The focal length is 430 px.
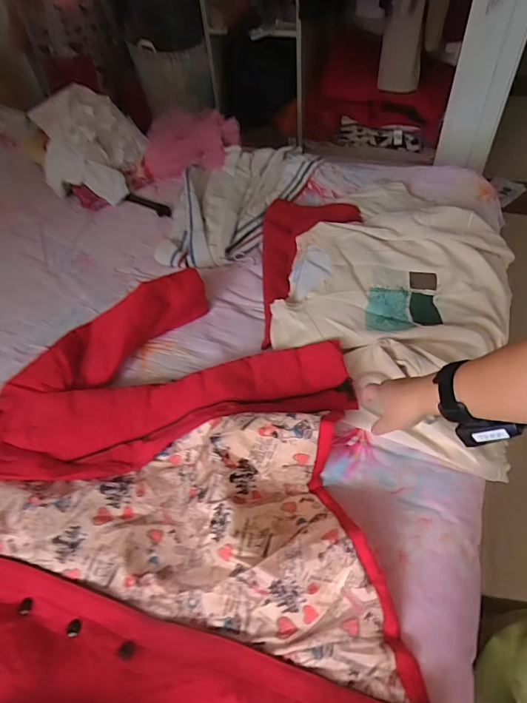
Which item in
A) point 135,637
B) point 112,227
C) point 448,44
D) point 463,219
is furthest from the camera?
point 448,44

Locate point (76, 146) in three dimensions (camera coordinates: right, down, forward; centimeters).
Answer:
(-49.6, -54.5, 115.4)

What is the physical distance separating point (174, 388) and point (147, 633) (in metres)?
0.39

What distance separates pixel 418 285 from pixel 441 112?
4.913ft

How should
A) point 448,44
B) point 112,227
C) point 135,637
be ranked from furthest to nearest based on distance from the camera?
point 448,44 → point 112,227 → point 135,637

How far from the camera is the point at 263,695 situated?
0.53 meters

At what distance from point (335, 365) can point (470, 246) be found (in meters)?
0.49

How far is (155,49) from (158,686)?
1.89 m

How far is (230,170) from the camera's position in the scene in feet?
4.25

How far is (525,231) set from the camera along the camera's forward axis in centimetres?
175.6

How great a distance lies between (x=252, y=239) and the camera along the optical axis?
112.8 centimetres

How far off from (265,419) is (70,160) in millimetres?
946

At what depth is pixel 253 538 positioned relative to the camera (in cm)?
63.0

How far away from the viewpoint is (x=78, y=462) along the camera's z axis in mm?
770

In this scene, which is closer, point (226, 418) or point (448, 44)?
point (226, 418)

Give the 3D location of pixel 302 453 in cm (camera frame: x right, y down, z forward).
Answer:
(6.1, 16.2, 68.6)

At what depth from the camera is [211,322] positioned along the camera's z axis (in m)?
0.99

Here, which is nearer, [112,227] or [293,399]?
[293,399]

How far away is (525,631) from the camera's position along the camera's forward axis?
0.65 metres

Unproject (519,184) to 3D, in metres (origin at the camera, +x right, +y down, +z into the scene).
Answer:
(1.238, -0.808, 2.104)

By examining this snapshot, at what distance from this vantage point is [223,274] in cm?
108.3

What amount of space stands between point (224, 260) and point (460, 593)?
2.710 ft

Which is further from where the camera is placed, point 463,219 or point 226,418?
point 463,219
